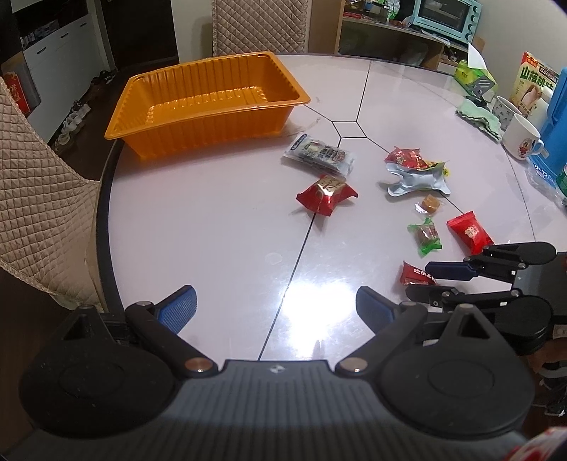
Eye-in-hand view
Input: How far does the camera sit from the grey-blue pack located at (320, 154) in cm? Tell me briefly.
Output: The range from the camera to the grey-blue pack located at (320, 154) is 32.0 cm.
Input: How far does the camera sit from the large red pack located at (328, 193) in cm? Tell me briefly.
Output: The range from the camera to the large red pack located at (328, 193) is 26.9 cm.
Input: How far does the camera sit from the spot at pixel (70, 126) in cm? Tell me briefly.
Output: The range from the camera to the spot at pixel (70, 126) is 158.1 cm.
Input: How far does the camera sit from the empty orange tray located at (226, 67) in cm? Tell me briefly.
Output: The range from the camera to the empty orange tray located at (226, 67) is 42.3 cm.
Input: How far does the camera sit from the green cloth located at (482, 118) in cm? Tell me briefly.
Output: The range from the camera to the green cloth located at (482, 118) is 43.6 cm.
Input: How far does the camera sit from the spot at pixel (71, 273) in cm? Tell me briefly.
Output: The range from the camera to the spot at pixel (71, 273) is 57.1 cm.
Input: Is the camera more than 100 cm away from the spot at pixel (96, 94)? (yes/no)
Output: Yes
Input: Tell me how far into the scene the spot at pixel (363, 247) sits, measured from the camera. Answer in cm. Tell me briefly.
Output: The z-distance from the camera to the spot at pixel (363, 247) is 27.4 cm.
